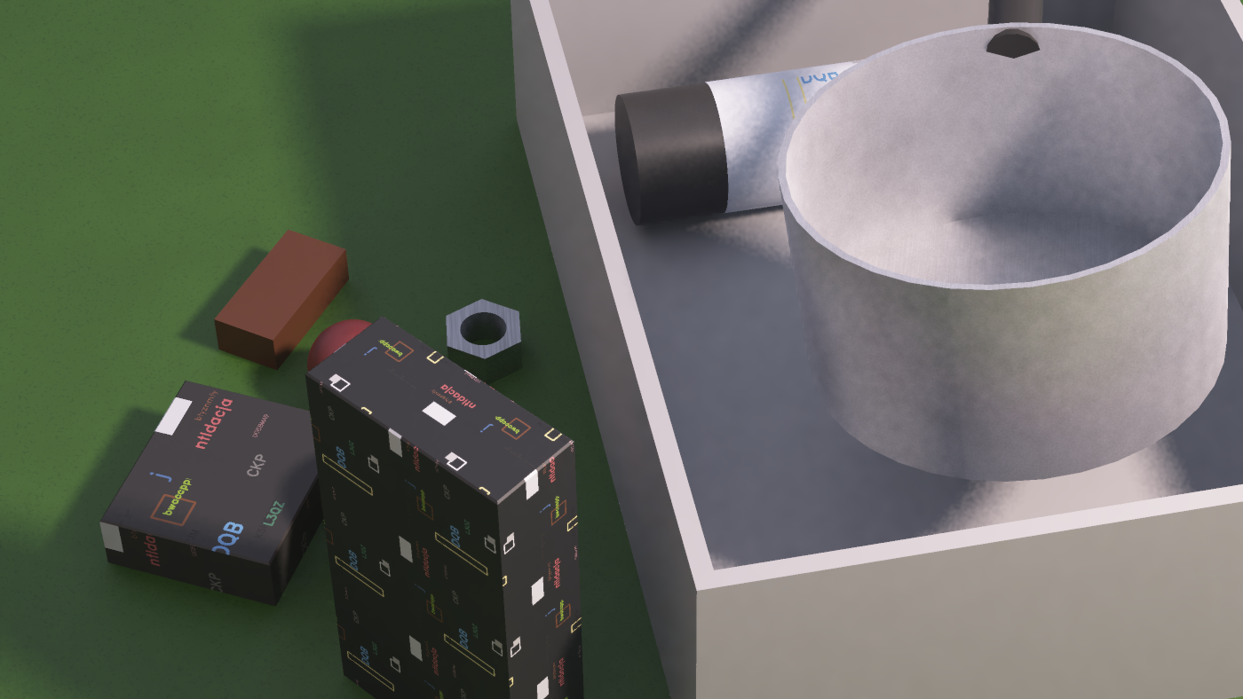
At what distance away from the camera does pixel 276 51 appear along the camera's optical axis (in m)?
1.469

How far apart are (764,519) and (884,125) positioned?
17.2cm

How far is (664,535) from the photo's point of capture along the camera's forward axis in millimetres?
1134

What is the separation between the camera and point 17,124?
143.4cm

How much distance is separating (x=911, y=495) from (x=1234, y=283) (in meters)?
0.193

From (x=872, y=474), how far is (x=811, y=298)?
149 millimetres

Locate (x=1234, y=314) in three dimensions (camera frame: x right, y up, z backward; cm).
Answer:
(27.1, 1.6, -133.0)

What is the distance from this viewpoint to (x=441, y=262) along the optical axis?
136.4cm

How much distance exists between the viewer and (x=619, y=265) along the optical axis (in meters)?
1.189

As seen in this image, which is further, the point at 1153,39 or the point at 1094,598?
the point at 1153,39

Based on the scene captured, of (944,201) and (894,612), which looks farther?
(944,201)

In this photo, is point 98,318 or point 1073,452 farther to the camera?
point 98,318

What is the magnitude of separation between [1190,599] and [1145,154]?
18.6 centimetres

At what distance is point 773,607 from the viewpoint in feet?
3.566

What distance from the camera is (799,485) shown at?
4.142 ft

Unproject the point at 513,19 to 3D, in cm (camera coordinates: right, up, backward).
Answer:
(-5.0, 15.1, -138.0)

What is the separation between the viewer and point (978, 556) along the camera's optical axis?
3.575 ft
